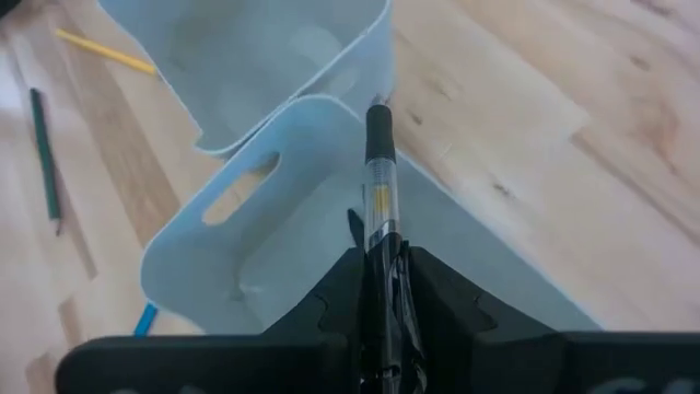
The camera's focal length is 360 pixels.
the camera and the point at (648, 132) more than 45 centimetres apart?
no

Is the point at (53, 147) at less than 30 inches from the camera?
yes

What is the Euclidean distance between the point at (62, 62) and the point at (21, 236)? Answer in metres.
~0.187 metres

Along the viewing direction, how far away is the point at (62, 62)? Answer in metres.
Approximately 0.373 metres.

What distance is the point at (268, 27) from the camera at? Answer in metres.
0.307 metres, roughly.

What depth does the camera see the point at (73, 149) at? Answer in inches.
About 13.1 inches.

